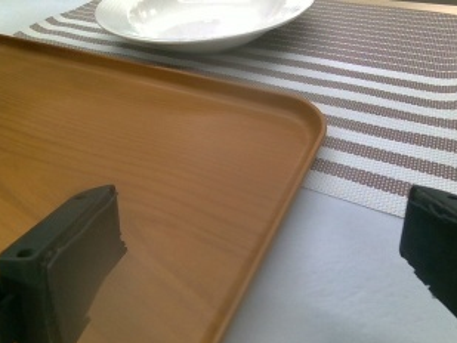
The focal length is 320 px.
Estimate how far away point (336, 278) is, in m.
0.141
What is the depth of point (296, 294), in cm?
13.7
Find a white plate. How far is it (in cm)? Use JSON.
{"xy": [197, 25], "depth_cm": 33.0}
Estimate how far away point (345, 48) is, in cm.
28.7
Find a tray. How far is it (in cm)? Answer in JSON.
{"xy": [51, 121], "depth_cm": 22.9}
